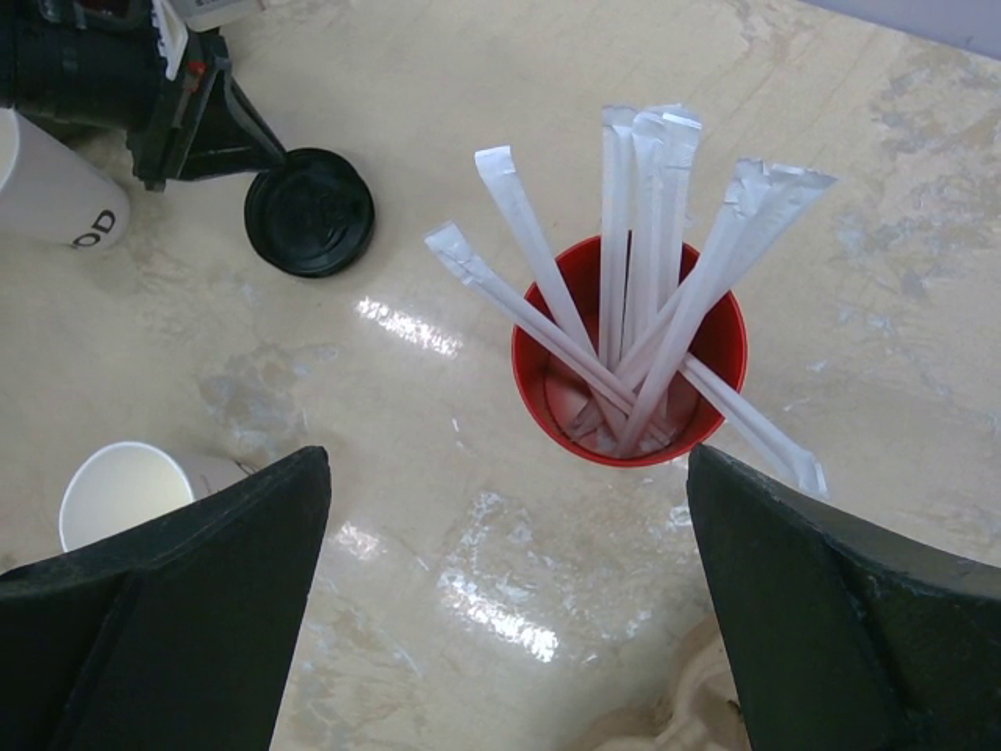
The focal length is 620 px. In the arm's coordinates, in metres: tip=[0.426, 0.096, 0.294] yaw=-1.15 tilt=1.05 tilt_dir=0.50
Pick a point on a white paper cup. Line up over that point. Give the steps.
White paper cup: at (57, 199)
Where the gripper would land: (571, 478)
Gap right in the picture ~ -0.352 m
Gap up in the picture ~ 0.193 m
Picture right, in the arm's axes = (cos(yaw), sin(yaw)) = (cos(-1.15), sin(-1.15)) = (0.408, -0.913)
Picture up, in the arm's axes = (-sin(yaw), cos(yaw)) = (0.913, 0.408)
Move = gap right * picture right + gap up * picture up = -0.352 * (0.408, -0.913) + 0.193 * (0.913, 0.408) = (0.033, 0.400) m
New position = tip + move = (0.426, 0.096) + (0.033, 0.400) = (0.459, 0.496) m
Length of the move = sqrt(0.033**2 + 0.400**2) = 0.401 m
Already lined up (within 0.02 m)? 0.401 >= 0.02, so no
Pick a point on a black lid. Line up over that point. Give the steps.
Black lid: at (307, 210)
Where the gripper would land: (571, 478)
Gap right in the picture ~ -0.188 m
Gap up in the picture ~ 0.194 m
Picture right, in the arm's axes = (cos(yaw), sin(yaw)) = (cos(-1.15), sin(-1.15)) = (0.408, -0.913)
Picture up, in the arm's axes = (-sin(yaw), cos(yaw)) = (0.913, 0.408)
Move = gap right * picture right + gap up * picture up = -0.188 * (0.408, -0.913) + 0.194 * (0.913, 0.408) = (0.100, 0.251) m
New position = tip + move = (0.426, 0.096) + (0.100, 0.251) = (0.526, 0.347) m
Length of the move = sqrt(0.100**2 + 0.251**2) = 0.270 m
Already lined up (within 0.02 m)? 0.270 >= 0.02, so no
